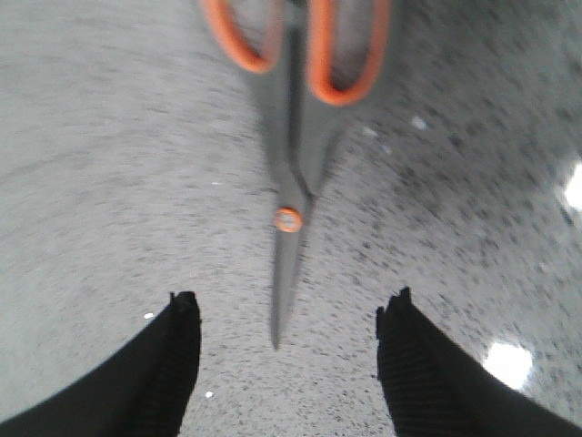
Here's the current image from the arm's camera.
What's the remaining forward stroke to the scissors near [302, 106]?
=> 7.4 cm.
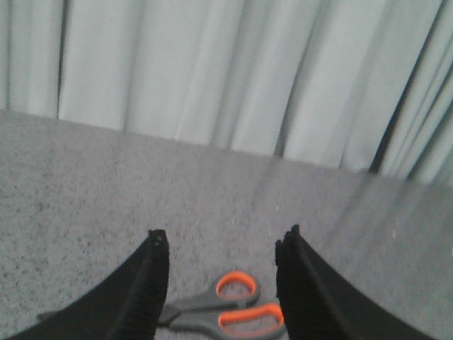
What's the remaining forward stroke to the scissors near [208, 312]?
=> 14.1 cm.
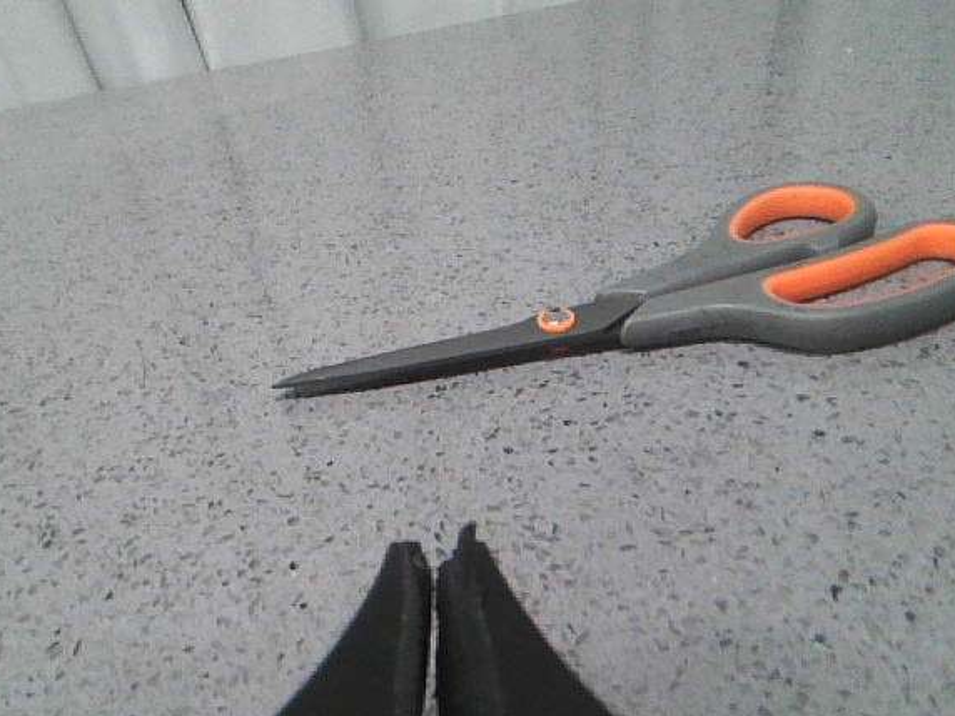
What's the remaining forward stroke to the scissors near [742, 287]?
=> 12.1 cm.
